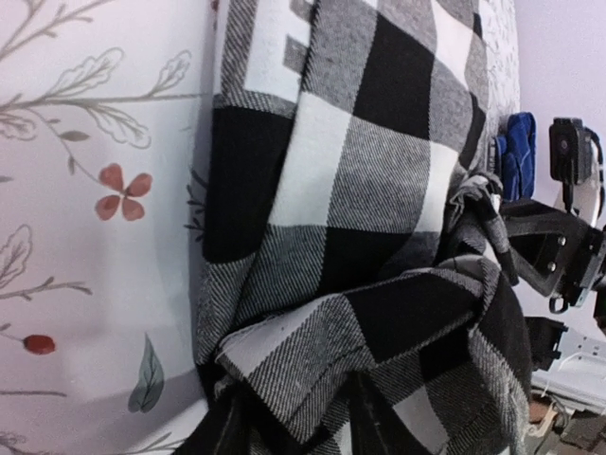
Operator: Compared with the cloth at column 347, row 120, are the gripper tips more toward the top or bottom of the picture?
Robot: Bottom.
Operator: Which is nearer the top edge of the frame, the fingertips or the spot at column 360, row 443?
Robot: The fingertips.
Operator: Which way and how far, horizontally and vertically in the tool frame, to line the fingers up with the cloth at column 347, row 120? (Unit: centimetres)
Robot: Right by 1.4 cm; up by 7.5 cm.
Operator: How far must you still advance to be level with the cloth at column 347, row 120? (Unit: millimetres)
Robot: 35 mm.
